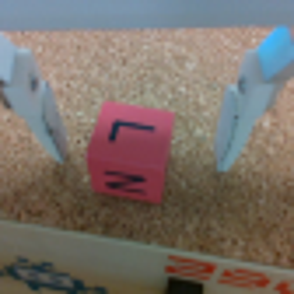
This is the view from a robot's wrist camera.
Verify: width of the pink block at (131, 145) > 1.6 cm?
yes
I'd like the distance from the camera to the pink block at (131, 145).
roughly 16.4 cm
